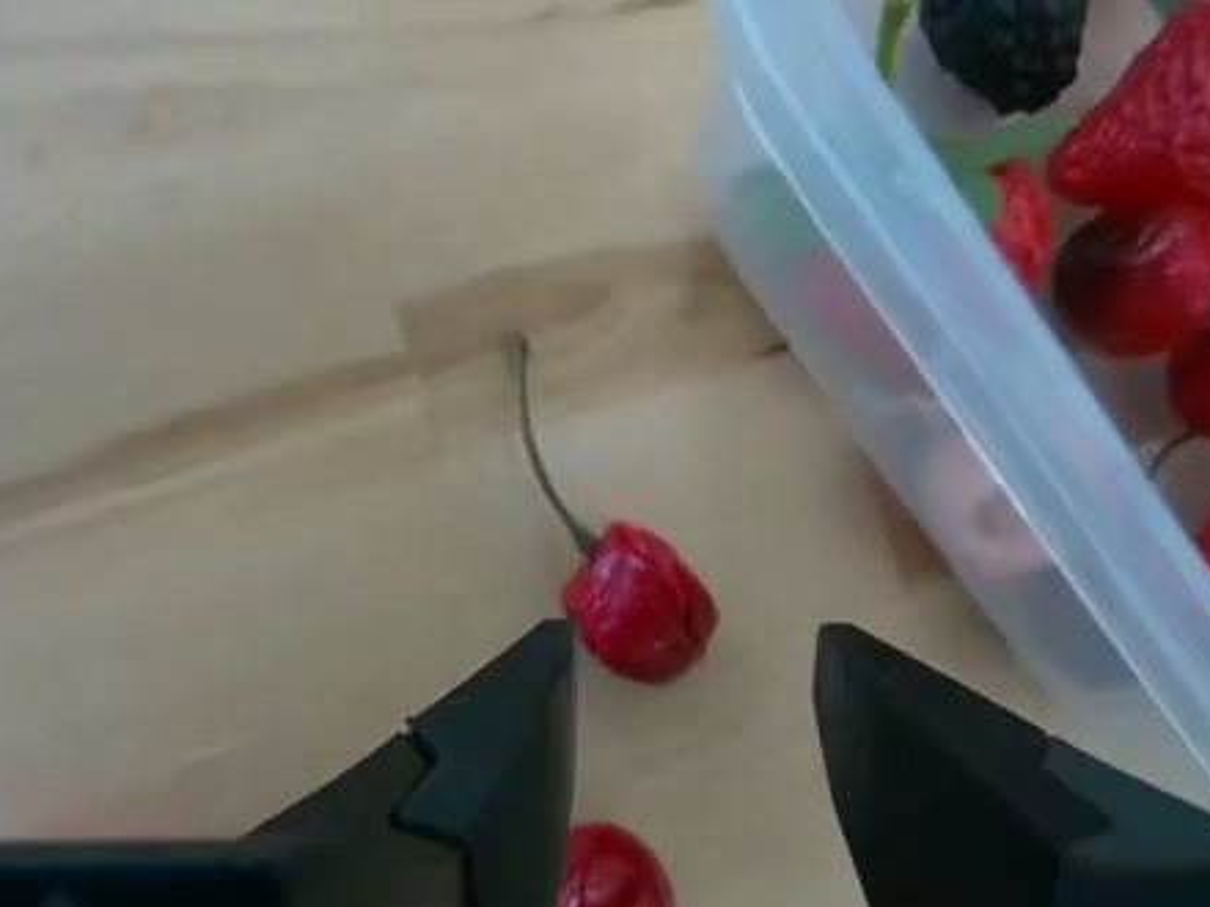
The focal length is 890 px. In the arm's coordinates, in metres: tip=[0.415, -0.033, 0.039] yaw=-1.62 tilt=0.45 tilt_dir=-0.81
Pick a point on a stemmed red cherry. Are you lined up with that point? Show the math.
Stemmed red cherry: at (639, 603)
Going straight down, the gripper lands at: (639, 630)
Gap right in the picture ≈ 0.000 m
Gap up in the picture ≈ 0.004 m
Picture right, in the arm's axes = (cos(yaw), sin(yaw)) = (cos(-1.62), sin(-1.62)) = (-0.049, -0.999)
Picture up, in the arm's axes = (-sin(yaw), cos(yaw)) = (0.999, -0.049)
Move = gap right * picture right + gap up * picture up = 0.000 * (-0.049, -0.999) + 0.004 * (0.999, -0.049) = (0.004, 0.000) m
Goal = tip + move = (0.415, -0.033) + (0.004, 0.000) = (0.419, -0.033) m
Distance to move = sqrt(0.004^2 + 0.000^2) = 0.004 m
Lined up (within 0.02 m)? 0.004 < 0.02, so yes
